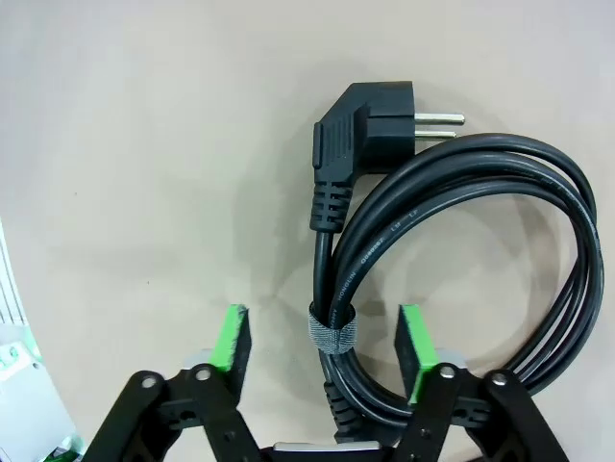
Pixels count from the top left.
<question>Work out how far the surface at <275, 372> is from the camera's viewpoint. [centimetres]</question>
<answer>17.7 centimeters</answer>
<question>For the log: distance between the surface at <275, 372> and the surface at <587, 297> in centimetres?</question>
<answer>16.5 centimeters</answer>
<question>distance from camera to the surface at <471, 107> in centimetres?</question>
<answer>13.9 centimeters</answer>
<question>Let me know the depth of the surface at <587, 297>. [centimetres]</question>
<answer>12.5 centimeters</answer>
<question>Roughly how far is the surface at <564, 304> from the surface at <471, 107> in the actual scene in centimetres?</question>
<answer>11.3 centimeters</answer>
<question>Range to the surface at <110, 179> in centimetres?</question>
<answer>16.0 centimeters</answer>
